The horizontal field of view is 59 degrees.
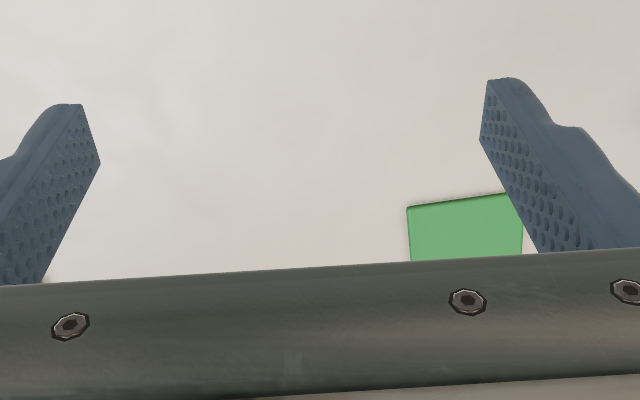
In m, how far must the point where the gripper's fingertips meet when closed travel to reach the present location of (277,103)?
0.095

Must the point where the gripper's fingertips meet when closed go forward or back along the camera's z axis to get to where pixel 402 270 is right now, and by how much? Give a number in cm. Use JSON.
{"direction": "back", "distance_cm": 8.5}

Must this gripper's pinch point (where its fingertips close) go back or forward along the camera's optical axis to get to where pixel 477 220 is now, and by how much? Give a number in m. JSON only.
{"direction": "forward", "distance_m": 0.129}

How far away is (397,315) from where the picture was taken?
0.071m

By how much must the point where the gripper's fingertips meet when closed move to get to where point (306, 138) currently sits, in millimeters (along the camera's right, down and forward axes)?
(3, -7, 103)

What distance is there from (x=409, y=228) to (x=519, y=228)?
2.26 inches

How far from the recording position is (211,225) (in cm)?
29.3

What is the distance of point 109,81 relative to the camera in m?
0.246

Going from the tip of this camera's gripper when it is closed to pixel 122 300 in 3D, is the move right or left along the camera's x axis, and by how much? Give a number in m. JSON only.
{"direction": "left", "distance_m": 0.017}

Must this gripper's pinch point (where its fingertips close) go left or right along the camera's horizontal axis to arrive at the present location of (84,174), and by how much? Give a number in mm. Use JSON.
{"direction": "left", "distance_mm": 54}

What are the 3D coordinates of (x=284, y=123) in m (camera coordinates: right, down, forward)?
(-0.016, -0.035, 0.260)

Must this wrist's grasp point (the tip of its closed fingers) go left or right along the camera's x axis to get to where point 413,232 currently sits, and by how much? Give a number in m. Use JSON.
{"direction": "right", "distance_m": 0.058}

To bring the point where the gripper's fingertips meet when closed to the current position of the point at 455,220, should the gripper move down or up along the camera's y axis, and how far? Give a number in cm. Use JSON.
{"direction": "down", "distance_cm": 3.3}

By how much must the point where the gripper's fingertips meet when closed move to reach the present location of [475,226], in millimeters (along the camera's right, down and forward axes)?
(90, 36, 131)

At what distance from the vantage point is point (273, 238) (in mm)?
299

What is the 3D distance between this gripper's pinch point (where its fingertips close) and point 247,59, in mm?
91

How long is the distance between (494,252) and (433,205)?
0.048 m

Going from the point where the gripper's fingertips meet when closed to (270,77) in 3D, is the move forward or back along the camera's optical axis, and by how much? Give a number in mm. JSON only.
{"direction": "forward", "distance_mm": 85}

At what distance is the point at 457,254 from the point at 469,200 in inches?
1.38

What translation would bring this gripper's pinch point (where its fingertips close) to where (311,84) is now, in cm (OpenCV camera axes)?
(0.5, -2.9, 8.8)
